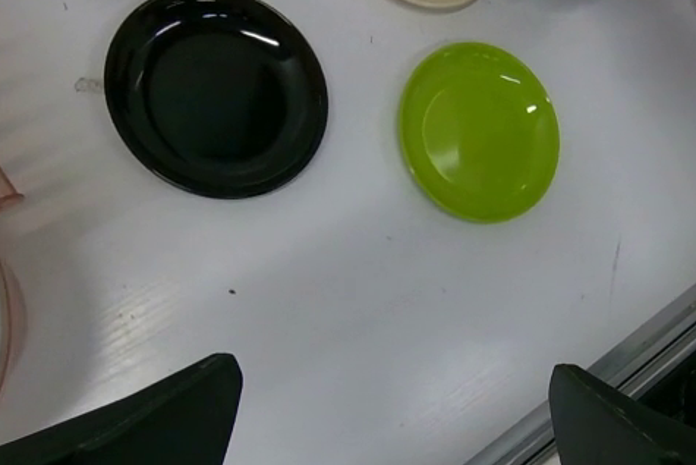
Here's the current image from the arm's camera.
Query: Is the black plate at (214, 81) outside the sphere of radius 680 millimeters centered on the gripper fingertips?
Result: no
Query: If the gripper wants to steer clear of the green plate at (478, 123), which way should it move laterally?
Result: left
